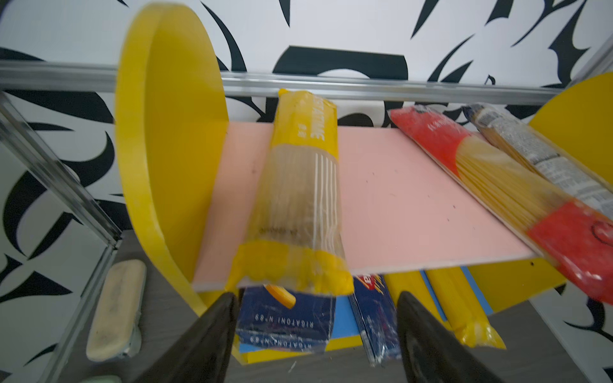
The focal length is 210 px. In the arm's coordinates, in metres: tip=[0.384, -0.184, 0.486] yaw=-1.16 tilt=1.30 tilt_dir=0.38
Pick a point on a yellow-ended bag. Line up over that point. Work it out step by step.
Yellow-ended bag: pixel (299, 198)
Where the gripper would land: (300, 346)
Gap right in the picture ≈ -0.008 m
Gap up in the picture ≈ 0.085 m
Picture right, in the arm's axes = (cos(yaw), sin(yaw)) = (cos(-1.16), sin(-1.16)) = (0.399, -0.917)
Picture up, in the arm's axes = (-sin(yaw), cos(yaw)) = (0.917, 0.399)
Move = gap right * picture right + gap up * picture up = -0.008 * (0.399, -0.917) + 0.085 * (0.917, 0.399) = (0.075, 0.041) m
Target = tip + move = (0.384, -0.184) + (0.075, 0.041) = (0.459, -0.143) m
Length of the move = sqrt(0.075^2 + 0.041^2) = 0.085 m
Lined up to begin with (within 0.02 m)? 0.085 >= 0.02, so no
